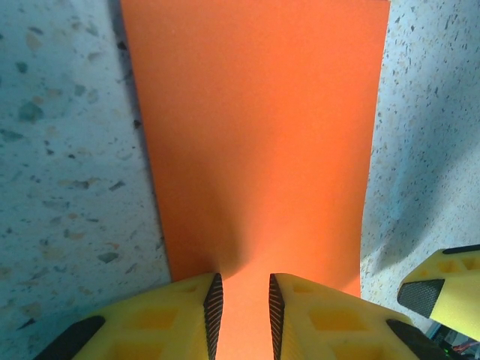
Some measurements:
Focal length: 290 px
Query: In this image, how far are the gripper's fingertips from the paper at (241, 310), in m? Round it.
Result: 0.02 meters
